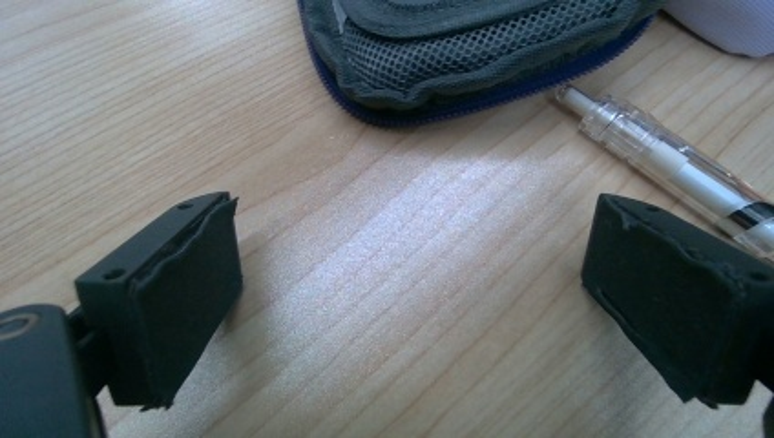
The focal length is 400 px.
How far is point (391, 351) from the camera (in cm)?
9.2
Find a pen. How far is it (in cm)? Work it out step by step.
Location: (616, 123)
Opposite edges: (659, 182), (687, 144)
Span in the image = √((687 − 659)² + (182 − 144)²) = 47 px
Physical span ≈ 1.2 cm
Depth = focal length × physical span / span in the image = 400 × 1.2 / 47 = 10.2 cm
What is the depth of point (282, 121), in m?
0.118
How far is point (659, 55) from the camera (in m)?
0.131
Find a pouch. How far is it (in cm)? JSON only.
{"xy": [422, 61], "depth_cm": 10.7}
